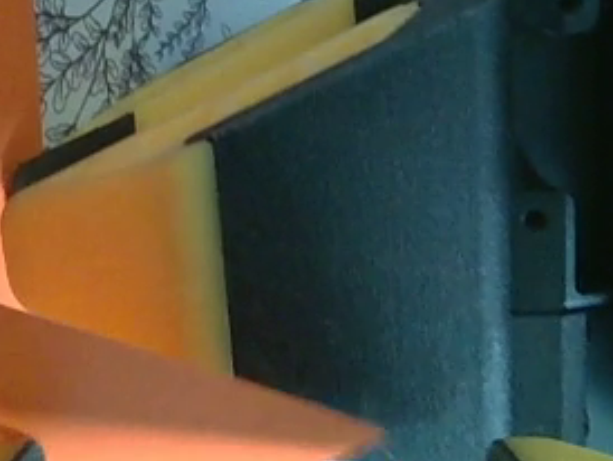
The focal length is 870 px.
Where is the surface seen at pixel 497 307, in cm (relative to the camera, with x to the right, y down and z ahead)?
(2.3, 0.9, 10.7)

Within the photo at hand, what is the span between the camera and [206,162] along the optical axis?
9.6 cm

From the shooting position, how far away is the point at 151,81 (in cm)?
15.7

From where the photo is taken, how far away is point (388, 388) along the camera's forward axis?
4.21 inches

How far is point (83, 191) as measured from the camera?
0.104m

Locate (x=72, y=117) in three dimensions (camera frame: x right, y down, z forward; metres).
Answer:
(-0.039, -0.019, 0.142)

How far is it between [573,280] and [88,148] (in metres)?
0.072

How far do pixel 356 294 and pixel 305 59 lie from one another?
0.030 meters

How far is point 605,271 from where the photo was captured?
0.114 metres

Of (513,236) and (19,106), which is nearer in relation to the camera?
(513,236)

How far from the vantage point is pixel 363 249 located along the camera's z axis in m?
0.101

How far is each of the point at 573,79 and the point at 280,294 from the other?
44mm

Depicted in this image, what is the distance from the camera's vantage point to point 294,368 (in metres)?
0.105

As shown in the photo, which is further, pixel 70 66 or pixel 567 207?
pixel 70 66

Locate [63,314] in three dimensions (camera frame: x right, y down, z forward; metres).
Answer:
(-0.032, 0.011, 0.114)

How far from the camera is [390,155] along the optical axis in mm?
99

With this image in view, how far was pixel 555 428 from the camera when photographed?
0.115 meters

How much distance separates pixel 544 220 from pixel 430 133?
2.1cm

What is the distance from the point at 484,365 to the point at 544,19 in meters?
0.042

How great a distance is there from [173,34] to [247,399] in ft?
0.266

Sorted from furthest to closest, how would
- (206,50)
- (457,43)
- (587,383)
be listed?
(206,50) > (587,383) > (457,43)

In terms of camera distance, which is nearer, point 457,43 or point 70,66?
point 457,43

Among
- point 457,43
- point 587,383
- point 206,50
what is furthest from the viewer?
point 206,50
